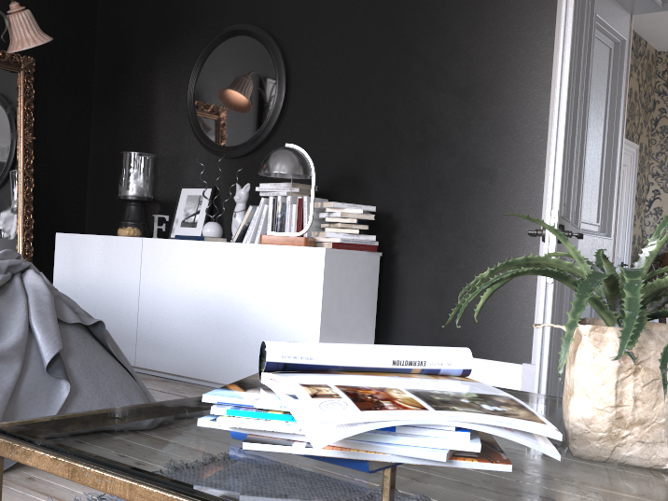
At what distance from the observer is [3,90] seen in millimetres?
6017

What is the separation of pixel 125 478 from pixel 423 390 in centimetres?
39

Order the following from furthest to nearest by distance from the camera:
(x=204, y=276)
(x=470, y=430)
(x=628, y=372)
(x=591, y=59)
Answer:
(x=204, y=276) → (x=591, y=59) → (x=628, y=372) → (x=470, y=430)

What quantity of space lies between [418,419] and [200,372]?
13.6ft

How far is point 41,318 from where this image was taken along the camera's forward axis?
10.4 ft

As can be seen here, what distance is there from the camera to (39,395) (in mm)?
3069

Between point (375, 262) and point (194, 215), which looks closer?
point (375, 262)

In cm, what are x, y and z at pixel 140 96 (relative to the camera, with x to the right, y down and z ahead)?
(-149, -119, 638)

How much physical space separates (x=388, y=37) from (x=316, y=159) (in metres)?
0.87

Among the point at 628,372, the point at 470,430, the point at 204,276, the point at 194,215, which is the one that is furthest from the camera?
the point at 194,215

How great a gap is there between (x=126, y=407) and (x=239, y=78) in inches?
183

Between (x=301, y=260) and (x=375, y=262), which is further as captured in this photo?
(x=375, y=262)

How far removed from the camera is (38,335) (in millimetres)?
3130

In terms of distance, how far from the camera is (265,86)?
5596 mm

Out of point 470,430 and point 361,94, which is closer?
point 470,430

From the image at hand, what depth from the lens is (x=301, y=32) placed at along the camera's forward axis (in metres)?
5.48

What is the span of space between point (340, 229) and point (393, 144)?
66cm

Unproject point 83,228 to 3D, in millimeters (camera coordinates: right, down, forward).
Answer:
(-2044, -183, 6697)

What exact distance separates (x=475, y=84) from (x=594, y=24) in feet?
2.26

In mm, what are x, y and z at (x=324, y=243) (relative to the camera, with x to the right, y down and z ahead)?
(-58, -42, 4780)

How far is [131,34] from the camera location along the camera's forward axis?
6473mm

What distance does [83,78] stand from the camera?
664 cm

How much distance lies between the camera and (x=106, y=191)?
657 centimetres
